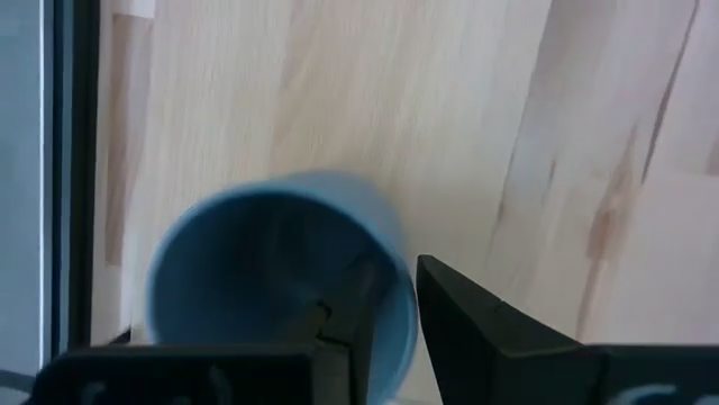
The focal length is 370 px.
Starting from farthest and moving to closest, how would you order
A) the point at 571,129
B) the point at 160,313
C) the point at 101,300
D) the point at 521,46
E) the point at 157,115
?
the point at 101,300
the point at 571,129
the point at 157,115
the point at 521,46
the point at 160,313

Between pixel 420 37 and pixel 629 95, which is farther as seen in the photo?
pixel 629 95

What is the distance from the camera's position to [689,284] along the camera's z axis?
233mm

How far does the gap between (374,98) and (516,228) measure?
12.8 centimetres

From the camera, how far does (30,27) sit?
238 mm

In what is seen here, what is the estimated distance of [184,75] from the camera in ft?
0.64

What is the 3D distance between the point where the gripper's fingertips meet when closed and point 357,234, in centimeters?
8.7

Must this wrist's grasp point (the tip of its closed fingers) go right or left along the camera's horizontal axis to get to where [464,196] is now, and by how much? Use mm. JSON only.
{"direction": "right", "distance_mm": 43}

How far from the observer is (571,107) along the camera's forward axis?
222mm

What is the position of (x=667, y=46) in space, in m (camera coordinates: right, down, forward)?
(0.179, -0.094, 0.212)

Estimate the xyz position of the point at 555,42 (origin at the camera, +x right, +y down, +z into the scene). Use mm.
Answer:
(116, -98, 217)

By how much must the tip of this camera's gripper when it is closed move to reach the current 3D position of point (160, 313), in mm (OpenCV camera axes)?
(-76, 16, 8)

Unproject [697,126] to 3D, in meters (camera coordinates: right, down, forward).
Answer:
(0.202, -0.048, 0.217)

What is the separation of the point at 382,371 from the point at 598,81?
214 millimetres

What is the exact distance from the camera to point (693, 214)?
0.23 m

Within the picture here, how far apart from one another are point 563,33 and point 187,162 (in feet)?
0.76

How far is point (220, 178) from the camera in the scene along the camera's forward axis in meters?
0.20

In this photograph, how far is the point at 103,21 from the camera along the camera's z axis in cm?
23.4

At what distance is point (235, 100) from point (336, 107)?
55mm

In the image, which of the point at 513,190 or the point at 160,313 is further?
the point at 513,190

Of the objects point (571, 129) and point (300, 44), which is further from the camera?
point (571, 129)

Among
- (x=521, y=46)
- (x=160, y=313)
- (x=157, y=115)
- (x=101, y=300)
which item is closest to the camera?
(x=160, y=313)

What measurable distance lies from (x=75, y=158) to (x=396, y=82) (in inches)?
8.57

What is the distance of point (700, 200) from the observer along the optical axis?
0.22 metres

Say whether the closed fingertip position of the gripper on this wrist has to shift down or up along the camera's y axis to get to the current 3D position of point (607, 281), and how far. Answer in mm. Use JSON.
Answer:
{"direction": "down", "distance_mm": 31}

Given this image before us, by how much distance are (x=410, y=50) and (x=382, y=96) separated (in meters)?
0.03

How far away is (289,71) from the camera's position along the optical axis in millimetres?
188
